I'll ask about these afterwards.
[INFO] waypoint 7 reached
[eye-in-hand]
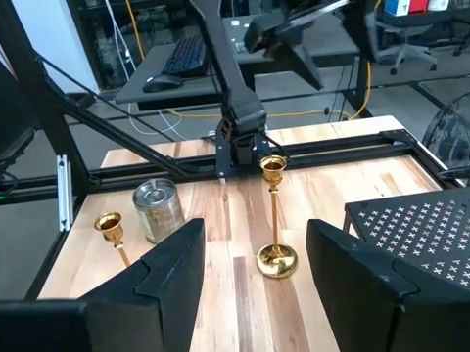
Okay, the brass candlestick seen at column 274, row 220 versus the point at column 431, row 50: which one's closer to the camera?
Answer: The brass candlestick seen at column 274, row 220.
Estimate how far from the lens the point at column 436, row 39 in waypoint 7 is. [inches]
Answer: 139.7 in.
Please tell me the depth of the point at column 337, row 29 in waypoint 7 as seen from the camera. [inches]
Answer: 42.0 in.
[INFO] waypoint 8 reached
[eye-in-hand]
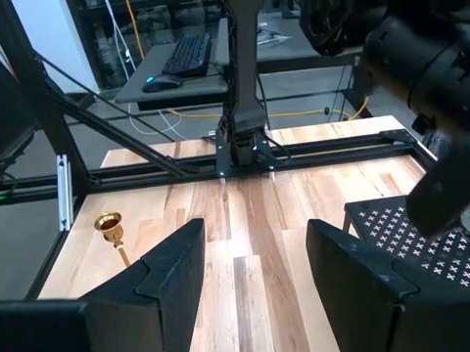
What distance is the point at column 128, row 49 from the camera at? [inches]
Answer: 130.2 in.
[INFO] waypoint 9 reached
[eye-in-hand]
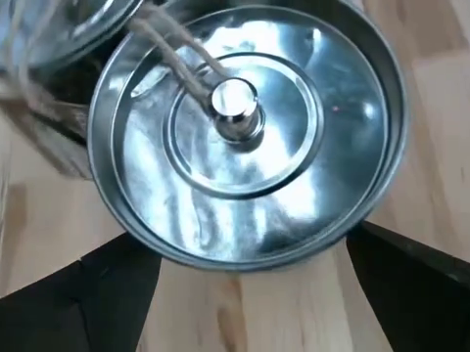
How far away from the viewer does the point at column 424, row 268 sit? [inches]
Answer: 2.8 in.
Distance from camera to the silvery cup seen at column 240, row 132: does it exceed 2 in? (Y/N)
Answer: Y.
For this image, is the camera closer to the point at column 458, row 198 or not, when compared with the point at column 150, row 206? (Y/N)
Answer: N.
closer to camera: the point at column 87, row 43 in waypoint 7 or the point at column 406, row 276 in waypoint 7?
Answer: The point at column 406, row 276 in waypoint 7.
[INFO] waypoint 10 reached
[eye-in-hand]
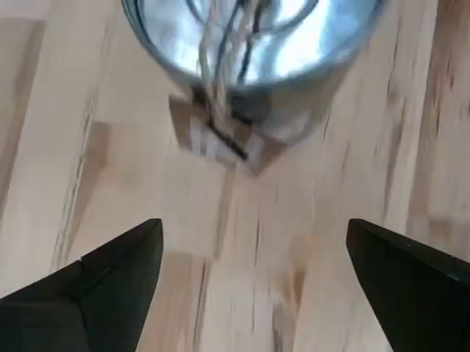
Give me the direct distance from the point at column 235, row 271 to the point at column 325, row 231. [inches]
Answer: 2.0 in.
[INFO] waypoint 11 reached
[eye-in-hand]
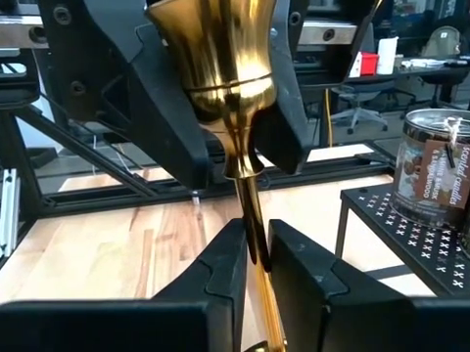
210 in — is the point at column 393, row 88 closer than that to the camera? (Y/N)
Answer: Y.
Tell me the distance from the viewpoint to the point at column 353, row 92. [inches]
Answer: 136.8 in.
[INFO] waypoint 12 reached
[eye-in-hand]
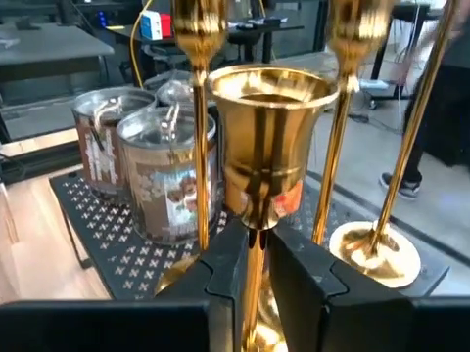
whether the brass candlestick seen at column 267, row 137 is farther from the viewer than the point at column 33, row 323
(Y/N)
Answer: Y.
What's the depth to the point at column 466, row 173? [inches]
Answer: 85.7 in.
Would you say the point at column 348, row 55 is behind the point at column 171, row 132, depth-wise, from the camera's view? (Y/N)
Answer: N.
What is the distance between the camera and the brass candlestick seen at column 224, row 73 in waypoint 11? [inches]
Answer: 3.1 in.
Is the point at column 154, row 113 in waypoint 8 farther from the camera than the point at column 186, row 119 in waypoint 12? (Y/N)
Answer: Y.
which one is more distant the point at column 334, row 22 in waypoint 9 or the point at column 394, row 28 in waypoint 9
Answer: The point at column 394, row 28 in waypoint 9.
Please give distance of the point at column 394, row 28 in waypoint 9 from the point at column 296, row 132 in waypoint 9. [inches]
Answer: 4.9 in.
